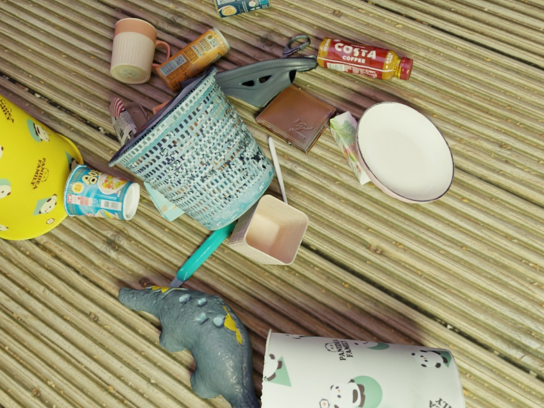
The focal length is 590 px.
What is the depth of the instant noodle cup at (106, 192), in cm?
106.8
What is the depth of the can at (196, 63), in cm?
117.0
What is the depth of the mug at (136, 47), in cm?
119.2
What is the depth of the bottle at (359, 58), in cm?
110.4
